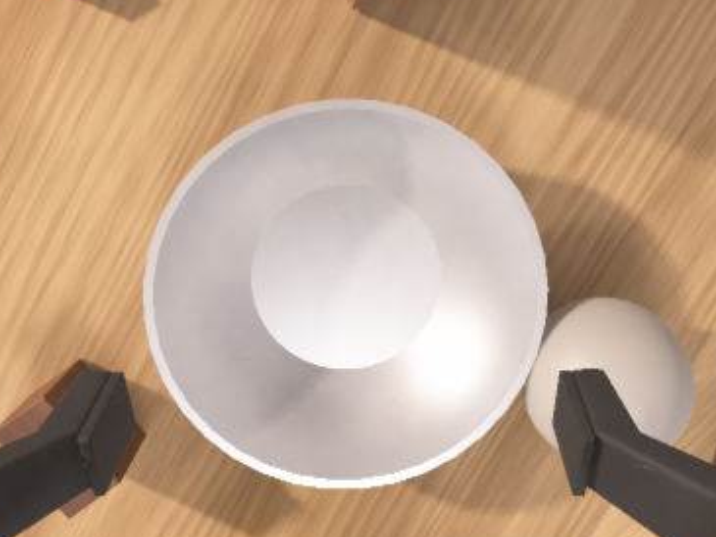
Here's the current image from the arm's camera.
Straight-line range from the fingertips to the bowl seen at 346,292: 4.3 in.
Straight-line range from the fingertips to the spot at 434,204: 4.4 in.
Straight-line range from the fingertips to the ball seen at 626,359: 4.3 in.
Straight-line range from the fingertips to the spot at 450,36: 5.7 in.
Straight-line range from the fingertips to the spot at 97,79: 6.1 in.
